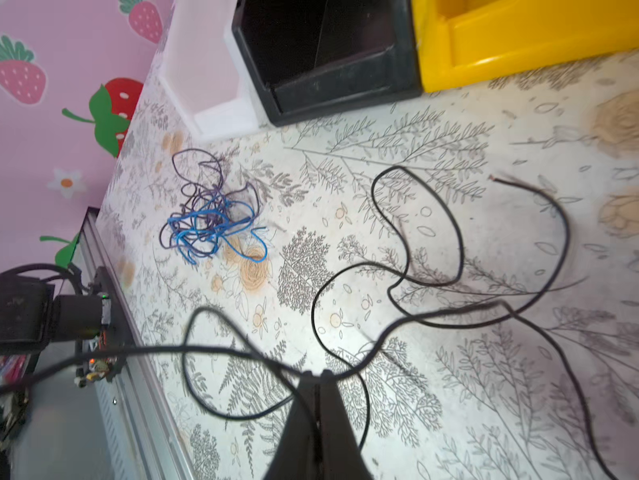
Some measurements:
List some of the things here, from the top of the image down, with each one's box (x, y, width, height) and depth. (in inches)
- black plastic bin: [232, 0, 190, 126], 9.1 in
- white plastic bin: [159, 0, 115, 144], 11.2 in

